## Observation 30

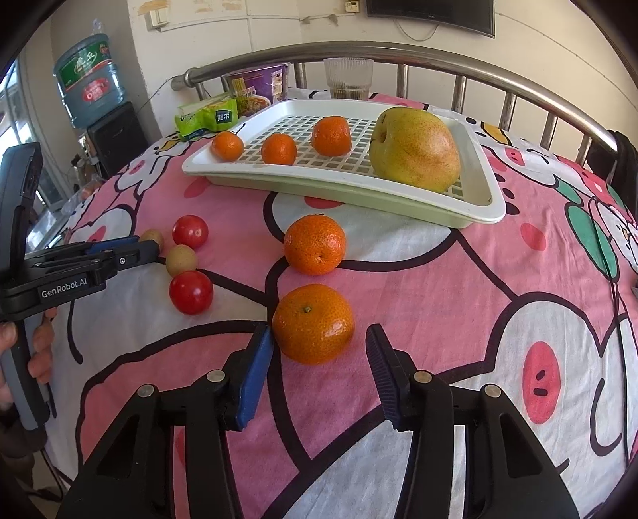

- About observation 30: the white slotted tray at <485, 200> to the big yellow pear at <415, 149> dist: 7.8 cm
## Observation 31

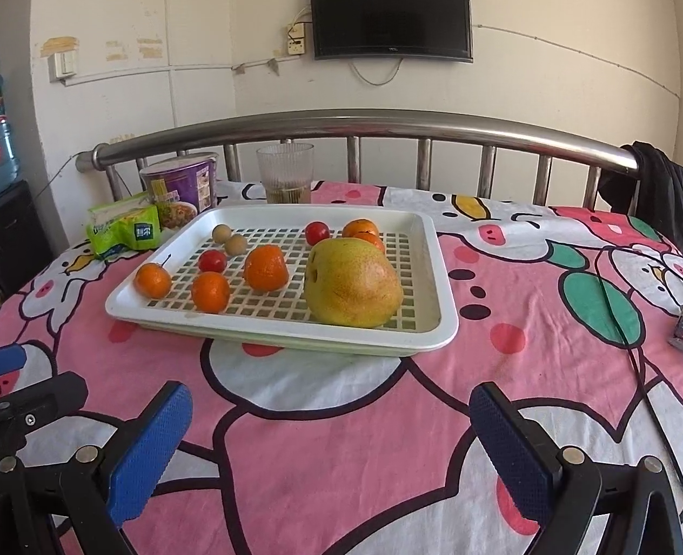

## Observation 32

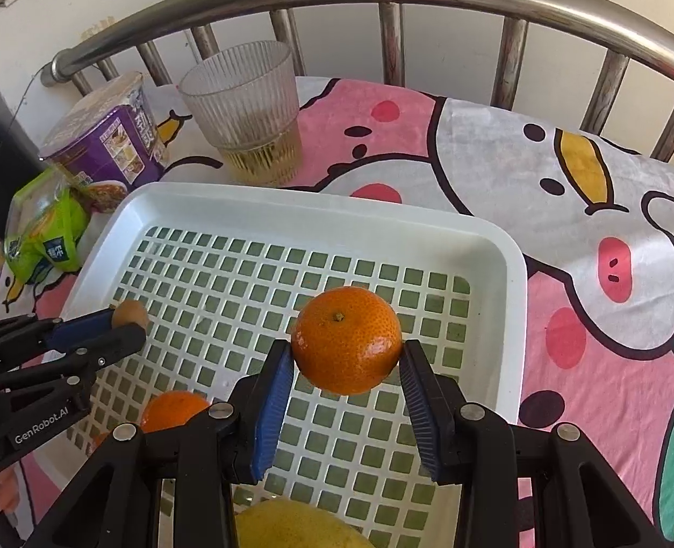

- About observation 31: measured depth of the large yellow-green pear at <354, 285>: 22.5 cm
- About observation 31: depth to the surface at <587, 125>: 126.3 cm
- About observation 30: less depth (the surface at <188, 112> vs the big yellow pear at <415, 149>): The big yellow pear at <415, 149>
